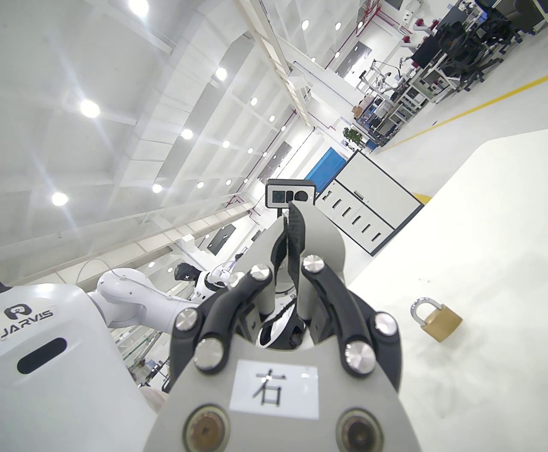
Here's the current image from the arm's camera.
* **3D distance between the brass padlock at <437, 318> and the point at <93, 173>:** 5.04 m
* **estimated depth of the brass padlock at <437, 318>:** 0.25 m
* **d_depth(the point at <298, 83>, the point at <476, 19>):** 2.43 m
* **the point at <93, 173> distance from viewpoint:** 3.63 m
* **the point at <141, 10>/the point at <260, 174> farther from lens:** the point at <260, 174>
* **depth gap the point at <235, 162> vs the point at <68, 101>:** 4.36 m
* **the point at <476, 19> to the point at <235, 162> straight line:** 6.23 m
